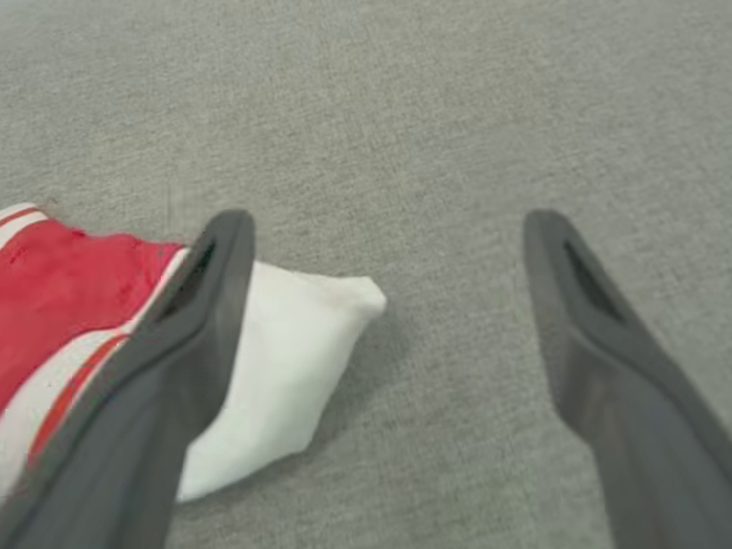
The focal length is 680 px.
Q: What's the depth of the spot at pixel (388, 484) in this frame in m?
A: 0.181 m
Q: Can you tell if the spot at pixel (305, 465) is more than 0.09 m away from the camera? Yes or no?
A: yes
Q: Distance of the spot at pixel (386, 484) relative to the spot at pixel (588, 6) in m?
A: 0.210 m
Q: From this vantage point, how far off is the spot at pixel (136, 244) in m?
A: 0.228 m
